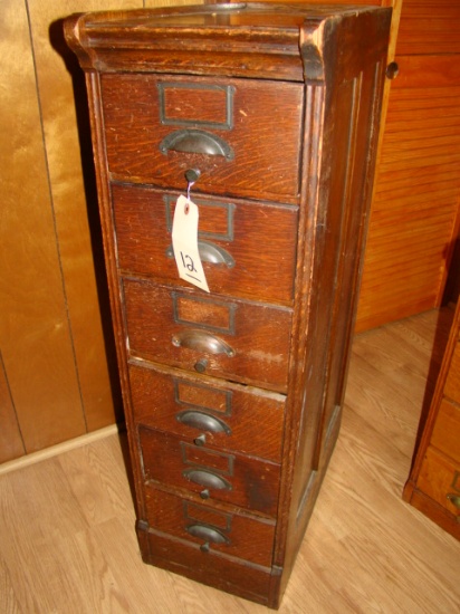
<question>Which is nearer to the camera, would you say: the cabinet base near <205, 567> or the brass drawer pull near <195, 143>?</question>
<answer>the brass drawer pull</answer>
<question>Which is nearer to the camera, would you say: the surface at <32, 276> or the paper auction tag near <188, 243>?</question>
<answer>the paper auction tag near <188, 243></answer>
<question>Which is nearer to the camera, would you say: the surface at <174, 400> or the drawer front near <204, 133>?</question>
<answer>the drawer front near <204, 133></answer>
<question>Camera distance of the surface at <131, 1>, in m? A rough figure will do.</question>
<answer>roughly 1.42 metres</answer>
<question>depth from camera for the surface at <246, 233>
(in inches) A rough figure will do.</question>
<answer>roughly 43 inches</answer>
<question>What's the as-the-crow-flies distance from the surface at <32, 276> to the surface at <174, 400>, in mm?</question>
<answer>roughly 451 millimetres</answer>
